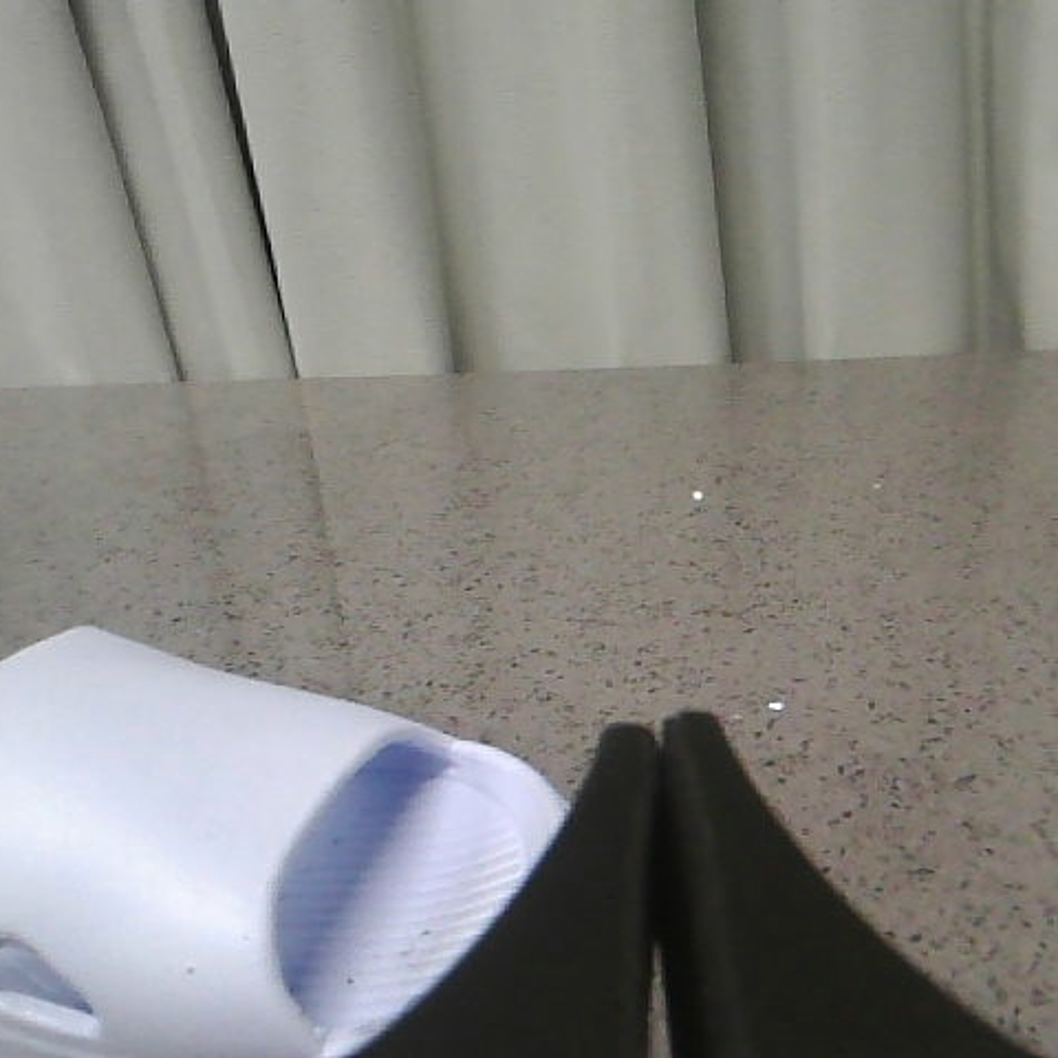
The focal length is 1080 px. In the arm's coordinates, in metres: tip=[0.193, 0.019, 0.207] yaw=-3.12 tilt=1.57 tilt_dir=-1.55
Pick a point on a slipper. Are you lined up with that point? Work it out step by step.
Slipper: pixel (192, 836)
Going straight down, the gripper lands: below the image
Offset right in the image: about -0.088 m
Offset up in the image: about 0.062 m
Image right, in the arm's axes = (cos(yaw), sin(yaw)) = (cos(-3.12), sin(-3.12)) = (-1.000, -0.022)
Image up, in the arm's axes = (-sin(yaw), cos(yaw)) = (0.022, -1.000)
Move = offset right * image right + offset up * image up = -0.088 * (-1.000, -0.022) + 0.062 * (0.022, -1.000) = (0.089, -0.060) m
Target = tip + move = (0.193, 0.019) + (0.089, -0.060) = (0.282, -0.041) m
Distance to move = sqrt(0.089^2 + (-0.060)^2) = 0.107 m
Lined up (within 0.02 m)? 0.107 >= 0.02, so no
